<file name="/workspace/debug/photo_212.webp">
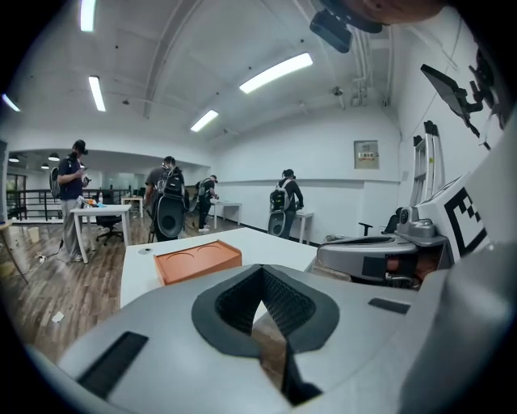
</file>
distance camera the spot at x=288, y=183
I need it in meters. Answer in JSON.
{"value_m": 2.08}
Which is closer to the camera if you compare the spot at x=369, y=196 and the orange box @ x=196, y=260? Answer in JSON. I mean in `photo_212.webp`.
{"value": "orange box @ x=196, y=260"}
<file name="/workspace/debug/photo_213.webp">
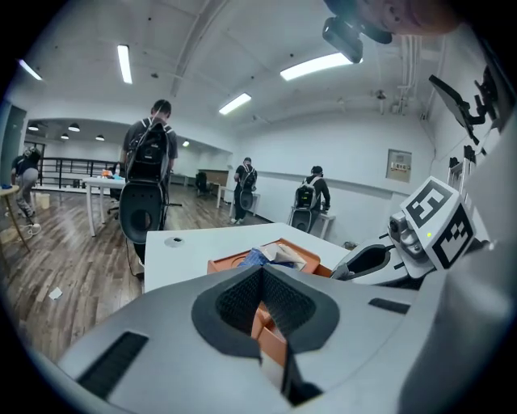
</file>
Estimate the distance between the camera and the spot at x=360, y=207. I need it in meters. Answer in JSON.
{"value_m": 1.97}
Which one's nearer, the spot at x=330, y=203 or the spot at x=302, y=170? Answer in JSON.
{"value": "spot at x=330, y=203"}
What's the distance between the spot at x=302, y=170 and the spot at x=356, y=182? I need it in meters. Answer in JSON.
{"value_m": 1.23}
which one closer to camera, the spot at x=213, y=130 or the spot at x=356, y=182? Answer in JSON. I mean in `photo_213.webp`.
{"value": "spot at x=356, y=182"}
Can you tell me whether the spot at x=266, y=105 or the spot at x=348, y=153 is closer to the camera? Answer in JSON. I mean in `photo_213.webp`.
{"value": "spot at x=348, y=153"}
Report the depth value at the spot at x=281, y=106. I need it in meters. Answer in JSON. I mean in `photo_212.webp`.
{"value_m": 2.34}
